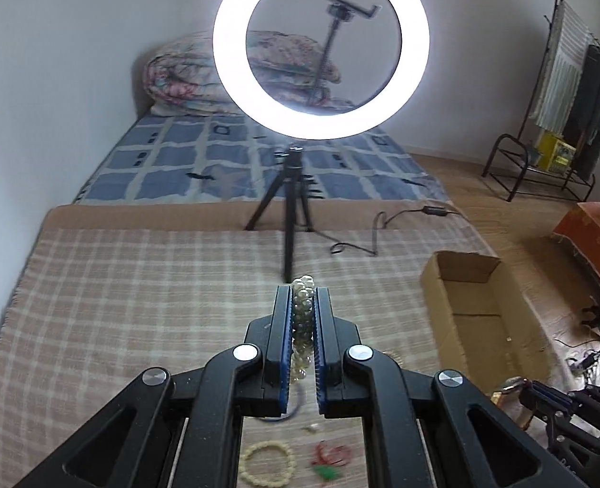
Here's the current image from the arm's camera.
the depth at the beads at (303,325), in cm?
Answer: 11.5
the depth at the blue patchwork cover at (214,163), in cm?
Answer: 71.2
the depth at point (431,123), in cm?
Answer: 170.2
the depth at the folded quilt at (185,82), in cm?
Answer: 88.6
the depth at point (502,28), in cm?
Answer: 121.6
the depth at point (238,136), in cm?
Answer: 88.0
